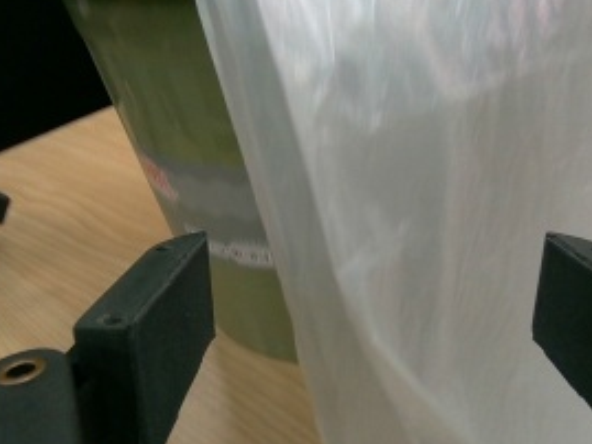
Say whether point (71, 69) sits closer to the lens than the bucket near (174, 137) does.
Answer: nope
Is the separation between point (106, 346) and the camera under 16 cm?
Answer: yep
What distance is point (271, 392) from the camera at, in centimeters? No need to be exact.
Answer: 24 cm.
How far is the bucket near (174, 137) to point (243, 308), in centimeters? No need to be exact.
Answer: I'd say 10 cm.
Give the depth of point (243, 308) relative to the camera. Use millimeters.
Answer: I'd estimate 242 mm.
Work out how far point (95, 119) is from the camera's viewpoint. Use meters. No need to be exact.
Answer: It's 0.58 m away.
